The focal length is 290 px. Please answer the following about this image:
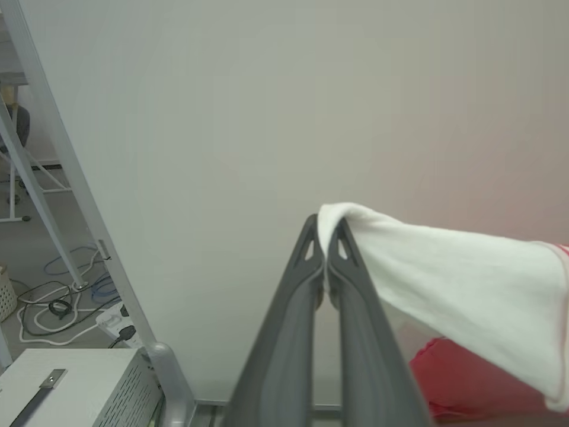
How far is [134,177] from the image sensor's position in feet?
1.182

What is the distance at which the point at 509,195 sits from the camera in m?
0.295

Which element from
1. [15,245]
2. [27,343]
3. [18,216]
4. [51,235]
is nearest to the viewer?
[27,343]

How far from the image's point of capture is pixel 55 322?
929 millimetres

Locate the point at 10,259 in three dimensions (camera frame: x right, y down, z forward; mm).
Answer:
(-1161, 195, 1297)

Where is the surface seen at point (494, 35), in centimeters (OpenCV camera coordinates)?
(18.7, -16.0, 23.2)

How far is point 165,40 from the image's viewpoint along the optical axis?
282 mm

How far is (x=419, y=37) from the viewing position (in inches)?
9.59

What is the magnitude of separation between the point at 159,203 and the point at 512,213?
1.378 ft

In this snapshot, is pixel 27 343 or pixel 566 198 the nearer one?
pixel 566 198

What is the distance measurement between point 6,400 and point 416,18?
33.10 inches

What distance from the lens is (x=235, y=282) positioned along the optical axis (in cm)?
41.6

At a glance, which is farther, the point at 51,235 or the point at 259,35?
the point at 51,235

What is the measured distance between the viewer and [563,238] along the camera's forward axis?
30.7 cm

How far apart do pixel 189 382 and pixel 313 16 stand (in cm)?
61.1

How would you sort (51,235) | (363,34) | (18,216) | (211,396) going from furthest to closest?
(18,216) > (51,235) > (211,396) > (363,34)

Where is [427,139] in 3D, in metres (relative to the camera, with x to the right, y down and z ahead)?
(0.148, -0.077, 0.283)

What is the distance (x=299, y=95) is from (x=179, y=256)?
0.874 feet

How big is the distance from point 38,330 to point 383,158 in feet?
3.637

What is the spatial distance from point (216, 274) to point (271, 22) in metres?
0.312

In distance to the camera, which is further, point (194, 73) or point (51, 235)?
point (51, 235)

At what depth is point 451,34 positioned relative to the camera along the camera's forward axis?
0.780 feet

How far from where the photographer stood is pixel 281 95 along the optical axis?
288 millimetres
